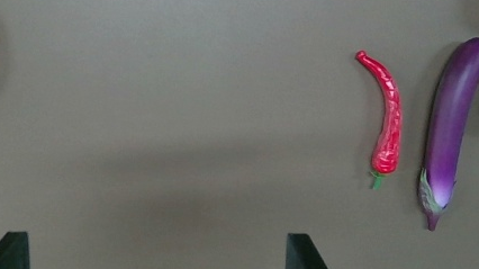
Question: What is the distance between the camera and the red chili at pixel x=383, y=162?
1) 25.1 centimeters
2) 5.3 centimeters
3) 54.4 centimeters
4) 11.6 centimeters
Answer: 3) 54.4 centimeters

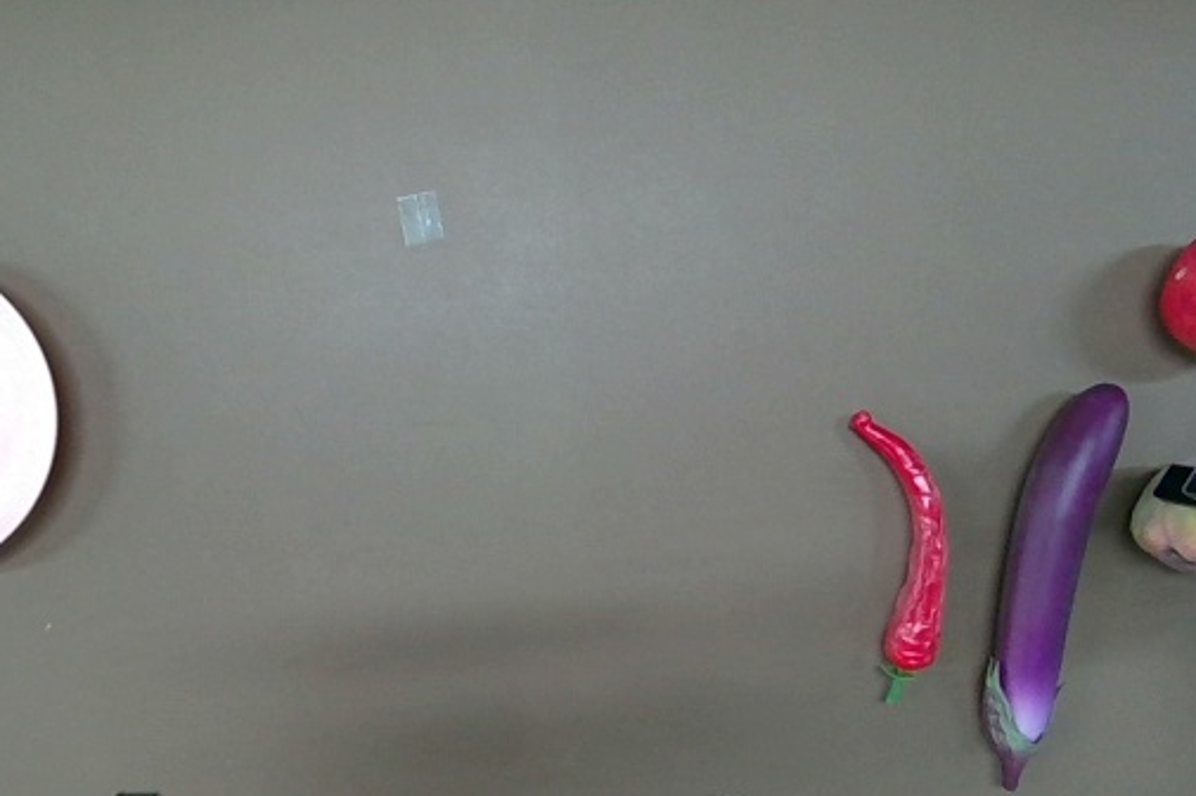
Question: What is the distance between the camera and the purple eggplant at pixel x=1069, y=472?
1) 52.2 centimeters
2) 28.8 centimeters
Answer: 1) 52.2 centimeters

